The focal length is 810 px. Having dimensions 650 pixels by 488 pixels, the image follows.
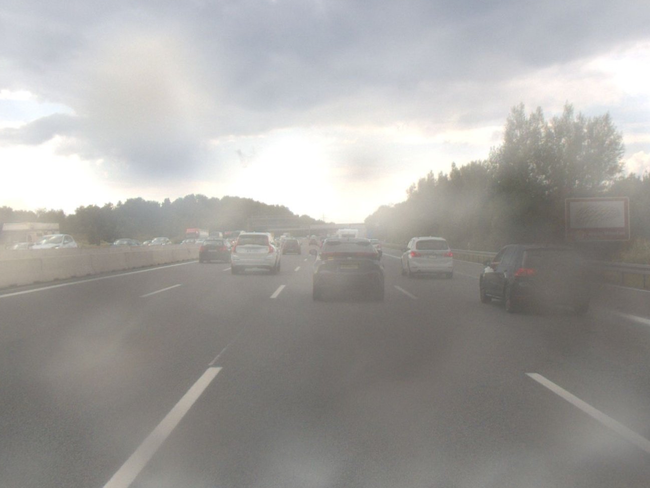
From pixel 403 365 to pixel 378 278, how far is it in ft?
30.4

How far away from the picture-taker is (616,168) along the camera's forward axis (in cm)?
4928

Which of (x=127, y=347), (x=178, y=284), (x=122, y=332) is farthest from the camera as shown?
(x=178, y=284)

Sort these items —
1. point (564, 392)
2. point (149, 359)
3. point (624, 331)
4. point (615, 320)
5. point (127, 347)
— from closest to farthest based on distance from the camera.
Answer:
point (564, 392) < point (149, 359) < point (127, 347) < point (624, 331) < point (615, 320)

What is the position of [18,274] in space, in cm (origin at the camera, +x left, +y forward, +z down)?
(969, 2565, 94)

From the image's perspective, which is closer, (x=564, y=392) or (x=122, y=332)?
(x=564, y=392)

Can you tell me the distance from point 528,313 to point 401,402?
9.23m

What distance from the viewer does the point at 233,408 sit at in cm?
726

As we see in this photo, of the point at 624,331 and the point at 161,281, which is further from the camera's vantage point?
the point at 161,281

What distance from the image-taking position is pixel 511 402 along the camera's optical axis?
7559mm

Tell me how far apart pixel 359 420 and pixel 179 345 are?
5.19 meters

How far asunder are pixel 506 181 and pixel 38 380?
46.7m

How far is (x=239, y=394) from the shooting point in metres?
7.85

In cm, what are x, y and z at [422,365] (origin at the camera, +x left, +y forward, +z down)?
(-116, 964, 138)

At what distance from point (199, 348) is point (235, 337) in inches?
52.1

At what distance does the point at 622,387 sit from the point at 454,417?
2.46 metres

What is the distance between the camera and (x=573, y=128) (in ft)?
171

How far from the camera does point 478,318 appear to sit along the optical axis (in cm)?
1537

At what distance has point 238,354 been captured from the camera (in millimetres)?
10554

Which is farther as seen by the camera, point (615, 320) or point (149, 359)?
point (615, 320)

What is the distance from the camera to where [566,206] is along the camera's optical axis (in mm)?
47358

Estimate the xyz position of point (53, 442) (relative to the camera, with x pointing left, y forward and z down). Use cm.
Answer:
(203, 606, 141)

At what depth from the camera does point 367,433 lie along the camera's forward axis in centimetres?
639
